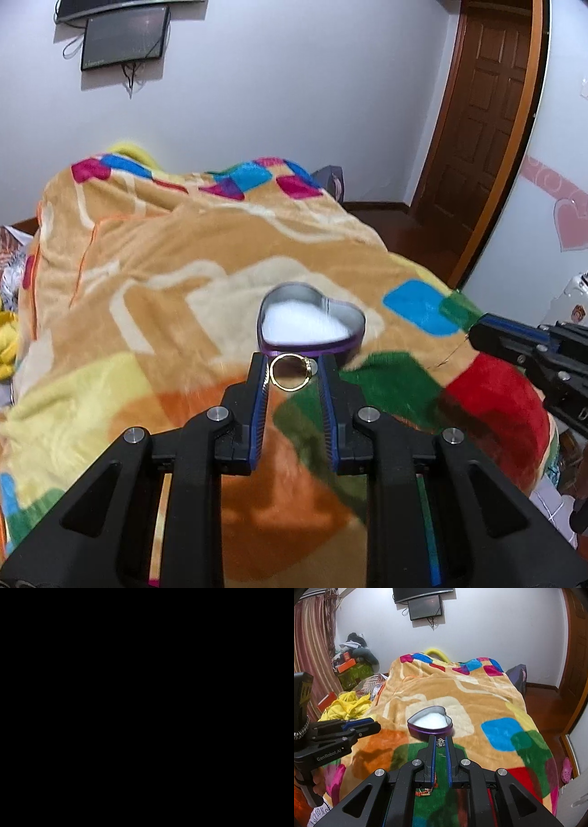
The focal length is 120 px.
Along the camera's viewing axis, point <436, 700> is 366 millimetres out.
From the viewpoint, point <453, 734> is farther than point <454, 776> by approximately 187 millimetres.
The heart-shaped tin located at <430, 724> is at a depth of 267 millimetres.
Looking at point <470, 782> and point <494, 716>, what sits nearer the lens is point <470, 782>.
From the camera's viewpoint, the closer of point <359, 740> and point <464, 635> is point <359, 740>.
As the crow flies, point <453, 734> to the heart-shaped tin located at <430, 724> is 55 millimetres.
